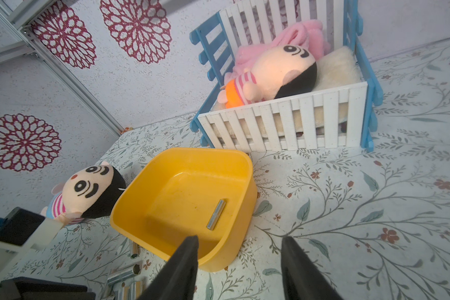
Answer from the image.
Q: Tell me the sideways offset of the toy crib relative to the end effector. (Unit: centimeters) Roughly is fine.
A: right: 16
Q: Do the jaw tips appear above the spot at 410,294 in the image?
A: yes
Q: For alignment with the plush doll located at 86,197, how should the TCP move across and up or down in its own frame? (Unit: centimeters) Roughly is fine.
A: left: 31; down: 15
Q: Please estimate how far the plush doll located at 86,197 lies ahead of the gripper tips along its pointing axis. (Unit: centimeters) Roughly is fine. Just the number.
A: 20
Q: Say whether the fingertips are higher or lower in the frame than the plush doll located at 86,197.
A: lower
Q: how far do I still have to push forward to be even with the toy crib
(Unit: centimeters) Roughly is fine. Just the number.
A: 17
